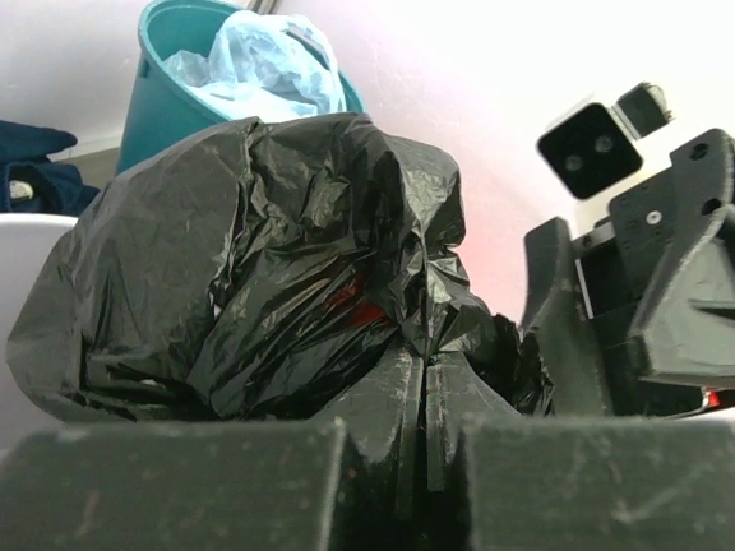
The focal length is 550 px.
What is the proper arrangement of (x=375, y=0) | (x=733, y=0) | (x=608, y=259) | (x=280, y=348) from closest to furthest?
(x=280, y=348), (x=608, y=259), (x=733, y=0), (x=375, y=0)

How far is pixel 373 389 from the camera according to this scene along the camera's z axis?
9.9 cm

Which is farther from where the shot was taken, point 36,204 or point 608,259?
point 36,204

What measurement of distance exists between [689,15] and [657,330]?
2.002 feet

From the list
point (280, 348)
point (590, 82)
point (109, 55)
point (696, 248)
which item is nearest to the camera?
point (280, 348)

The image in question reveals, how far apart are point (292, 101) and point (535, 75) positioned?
0.321m

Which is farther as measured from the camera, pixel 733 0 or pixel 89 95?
pixel 89 95

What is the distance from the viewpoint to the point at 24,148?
66.9 cm

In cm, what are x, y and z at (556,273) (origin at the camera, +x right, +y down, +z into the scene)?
(8.4, -0.1, 23.5)

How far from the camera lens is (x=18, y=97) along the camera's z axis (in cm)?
67.3

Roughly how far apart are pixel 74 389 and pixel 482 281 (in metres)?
0.758

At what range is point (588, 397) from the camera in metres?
0.212

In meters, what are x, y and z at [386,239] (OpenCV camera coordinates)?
(0.005, -0.009, 0.138)

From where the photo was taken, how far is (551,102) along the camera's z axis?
69.9 centimetres

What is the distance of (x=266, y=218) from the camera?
143mm

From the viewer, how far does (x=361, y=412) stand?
88 mm

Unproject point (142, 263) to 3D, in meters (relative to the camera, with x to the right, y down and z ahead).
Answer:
(-0.055, -0.003, 0.144)

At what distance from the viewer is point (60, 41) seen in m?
0.659

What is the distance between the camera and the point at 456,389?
0.317 ft

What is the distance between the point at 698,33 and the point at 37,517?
28.99 inches

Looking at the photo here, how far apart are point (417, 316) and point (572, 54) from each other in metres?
0.657

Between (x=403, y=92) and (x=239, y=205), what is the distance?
0.713 m
